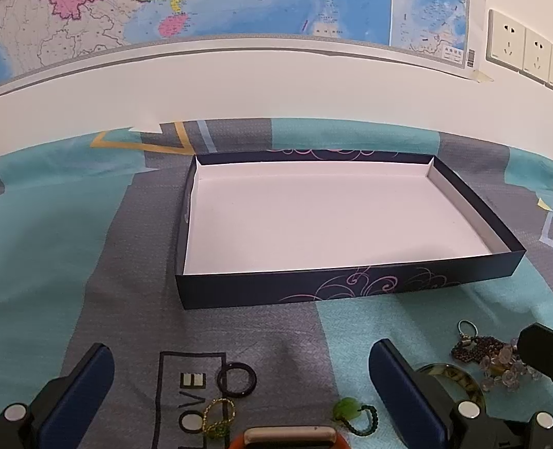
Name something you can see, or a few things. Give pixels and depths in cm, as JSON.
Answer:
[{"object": "empty box", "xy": [337, 278], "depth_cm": 20.0}]

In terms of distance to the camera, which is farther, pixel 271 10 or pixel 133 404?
pixel 271 10

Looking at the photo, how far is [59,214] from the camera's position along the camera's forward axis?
285 millimetres

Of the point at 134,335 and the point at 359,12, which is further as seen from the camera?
the point at 359,12

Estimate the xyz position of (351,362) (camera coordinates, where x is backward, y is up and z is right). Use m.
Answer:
(-0.174, -0.082, 0.047)

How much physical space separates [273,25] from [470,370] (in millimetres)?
402

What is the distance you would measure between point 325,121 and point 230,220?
0.707 ft

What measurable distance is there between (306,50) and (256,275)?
0.310 m

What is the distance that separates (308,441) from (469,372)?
0.124 m

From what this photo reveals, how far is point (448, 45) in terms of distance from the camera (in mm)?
360

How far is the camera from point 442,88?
39.7 centimetres

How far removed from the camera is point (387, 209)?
1.020 ft

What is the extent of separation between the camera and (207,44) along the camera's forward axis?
0.342m

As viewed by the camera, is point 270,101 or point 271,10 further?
point 270,101

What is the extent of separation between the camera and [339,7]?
328 millimetres

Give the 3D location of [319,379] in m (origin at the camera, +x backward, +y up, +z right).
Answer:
(-0.165, -0.087, 0.027)

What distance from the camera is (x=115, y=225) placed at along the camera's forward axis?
0.886 feet

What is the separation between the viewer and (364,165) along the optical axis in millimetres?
363
